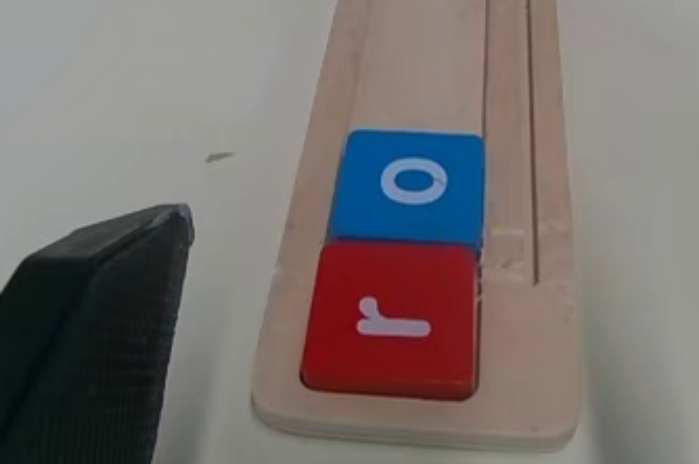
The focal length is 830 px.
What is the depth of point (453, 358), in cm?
13.6
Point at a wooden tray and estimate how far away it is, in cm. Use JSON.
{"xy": [444, 32], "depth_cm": 20.8}
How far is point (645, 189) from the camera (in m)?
0.18
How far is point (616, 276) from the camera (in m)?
0.16
